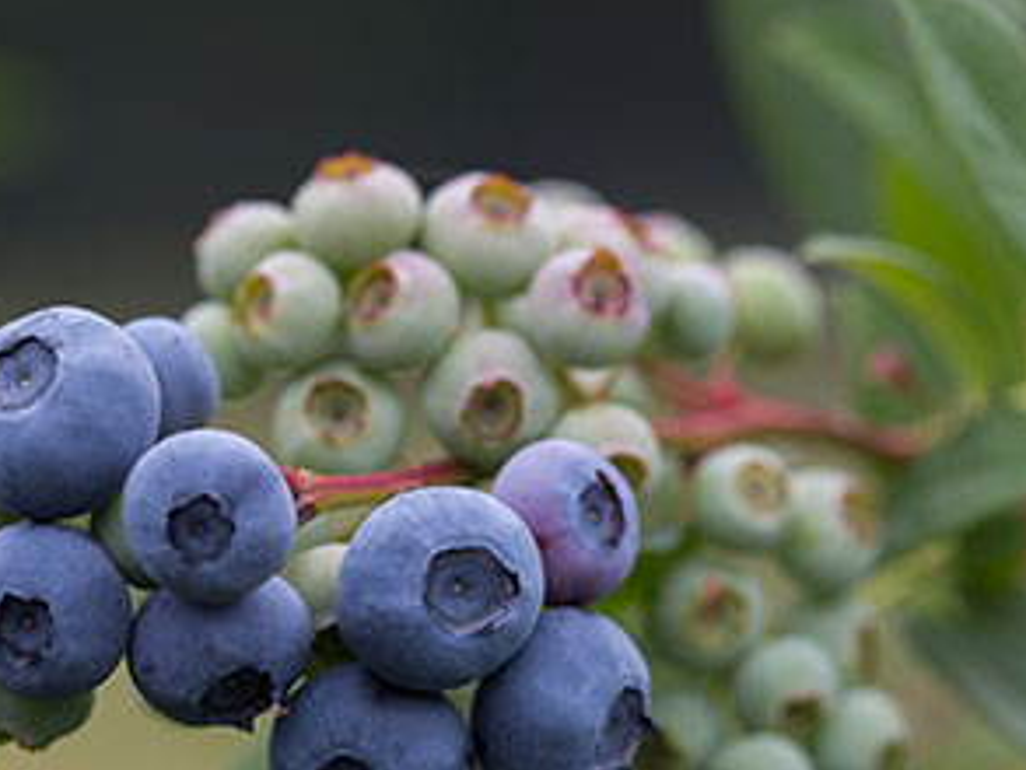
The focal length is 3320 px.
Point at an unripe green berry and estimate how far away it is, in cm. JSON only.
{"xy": [488, 397], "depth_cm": 27.2}
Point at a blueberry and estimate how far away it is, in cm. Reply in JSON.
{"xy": [54, 411], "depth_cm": 24.5}
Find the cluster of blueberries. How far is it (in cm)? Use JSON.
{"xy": [432, 575], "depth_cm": 24.6}
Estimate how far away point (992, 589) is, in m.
0.338
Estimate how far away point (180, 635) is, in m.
0.245
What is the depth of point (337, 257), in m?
0.280
